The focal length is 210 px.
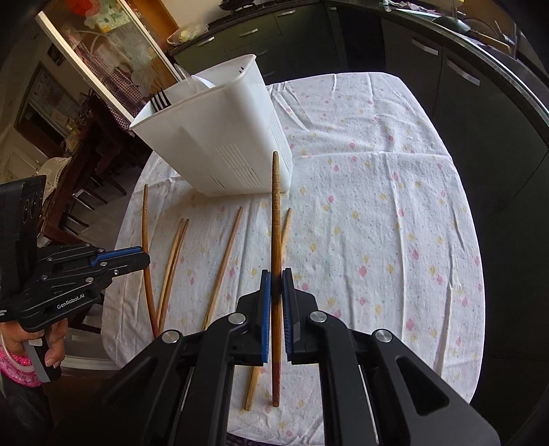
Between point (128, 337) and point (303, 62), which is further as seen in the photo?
point (303, 62)

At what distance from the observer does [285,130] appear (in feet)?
1.029

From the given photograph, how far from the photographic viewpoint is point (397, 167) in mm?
224

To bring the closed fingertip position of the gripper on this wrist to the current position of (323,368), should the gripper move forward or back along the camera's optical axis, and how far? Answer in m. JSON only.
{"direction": "back", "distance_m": 0.074}

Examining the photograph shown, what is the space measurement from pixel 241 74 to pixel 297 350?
0.170 meters

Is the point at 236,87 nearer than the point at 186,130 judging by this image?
Yes

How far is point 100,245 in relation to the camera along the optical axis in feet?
5.502

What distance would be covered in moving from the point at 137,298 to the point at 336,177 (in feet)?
1.130

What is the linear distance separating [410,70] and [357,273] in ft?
2.716

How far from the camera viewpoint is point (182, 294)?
253 mm

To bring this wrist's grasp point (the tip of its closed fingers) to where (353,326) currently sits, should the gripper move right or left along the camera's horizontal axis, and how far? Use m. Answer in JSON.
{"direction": "right", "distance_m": 0.076}

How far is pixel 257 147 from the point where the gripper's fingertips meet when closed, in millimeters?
127

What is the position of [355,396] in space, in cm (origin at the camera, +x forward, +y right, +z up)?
(4.0, 2.2, -4.6)

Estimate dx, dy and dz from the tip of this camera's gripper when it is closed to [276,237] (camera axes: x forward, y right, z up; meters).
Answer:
(0.002, 0.001, 0.030)

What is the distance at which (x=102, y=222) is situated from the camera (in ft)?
6.020

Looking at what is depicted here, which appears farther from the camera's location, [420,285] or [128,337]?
[128,337]

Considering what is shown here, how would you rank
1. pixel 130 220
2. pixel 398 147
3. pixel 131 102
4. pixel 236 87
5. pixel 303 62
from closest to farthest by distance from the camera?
1. pixel 236 87
2. pixel 398 147
3. pixel 130 220
4. pixel 131 102
5. pixel 303 62

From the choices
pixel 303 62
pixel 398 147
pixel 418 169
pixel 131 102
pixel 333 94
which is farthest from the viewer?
pixel 303 62

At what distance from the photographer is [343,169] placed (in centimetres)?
24.6

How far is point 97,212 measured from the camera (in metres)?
1.989

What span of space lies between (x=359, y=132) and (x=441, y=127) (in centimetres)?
53.0

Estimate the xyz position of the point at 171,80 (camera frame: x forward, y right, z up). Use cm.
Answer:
(123.4, -80.7, 115.4)

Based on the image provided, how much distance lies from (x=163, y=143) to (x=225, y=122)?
83 millimetres

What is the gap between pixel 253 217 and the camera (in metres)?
0.262

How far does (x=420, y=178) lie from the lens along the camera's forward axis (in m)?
0.210

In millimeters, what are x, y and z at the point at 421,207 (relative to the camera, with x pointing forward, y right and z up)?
(198, 170, 22)

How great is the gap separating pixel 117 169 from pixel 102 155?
758 millimetres
